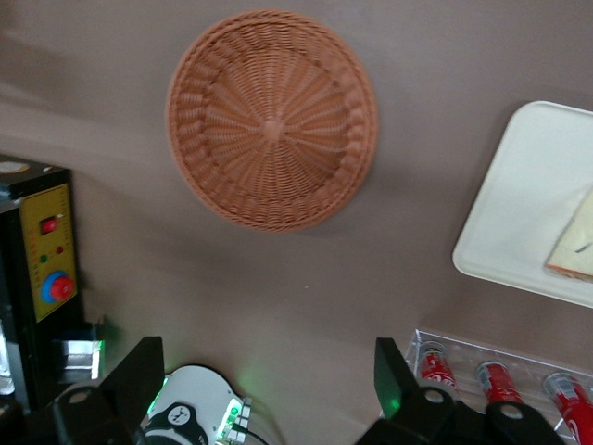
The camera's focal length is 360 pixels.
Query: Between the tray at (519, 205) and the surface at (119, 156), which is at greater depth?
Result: surface at (119, 156)
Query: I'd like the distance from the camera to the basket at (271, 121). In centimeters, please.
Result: 52.7
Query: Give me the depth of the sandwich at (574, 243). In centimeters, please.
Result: 52.7
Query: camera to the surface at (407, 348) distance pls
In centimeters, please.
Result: 64.1
